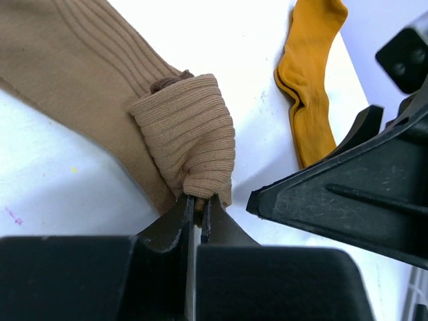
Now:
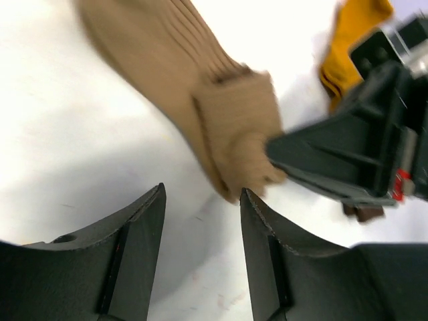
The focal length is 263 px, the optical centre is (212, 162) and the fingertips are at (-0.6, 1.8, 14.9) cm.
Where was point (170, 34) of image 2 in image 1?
[83, 41]
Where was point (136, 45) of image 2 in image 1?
[36, 60]
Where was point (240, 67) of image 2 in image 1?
[180, 74]
